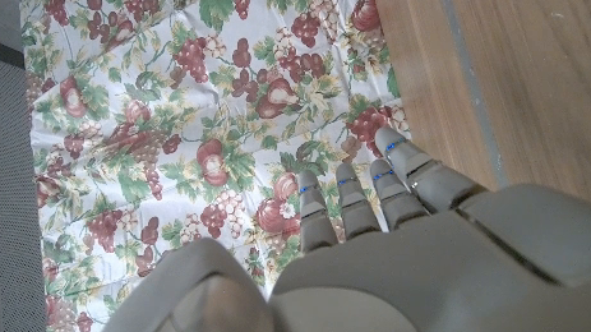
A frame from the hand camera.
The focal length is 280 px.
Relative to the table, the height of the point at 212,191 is 391 millimetres.
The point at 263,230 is 303 millimetres above the table.
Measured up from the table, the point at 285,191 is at 238 millimetres.
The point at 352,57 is 63 millimetres above the table.
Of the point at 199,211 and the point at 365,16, the point at 199,211 is higher.
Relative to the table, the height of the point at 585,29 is 0 millimetres.
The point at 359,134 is 85 millimetres above the table.
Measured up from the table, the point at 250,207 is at 319 millimetres.
